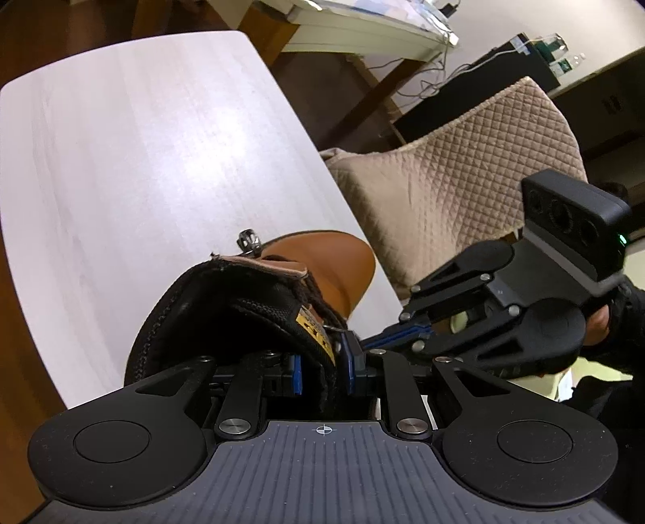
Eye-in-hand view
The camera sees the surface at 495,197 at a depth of 91 centimeters.
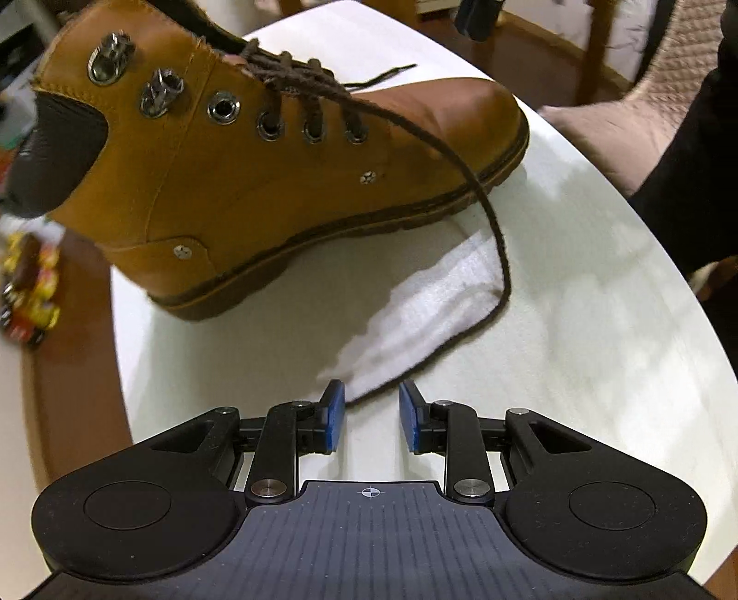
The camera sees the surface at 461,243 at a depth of 23 centimeters.
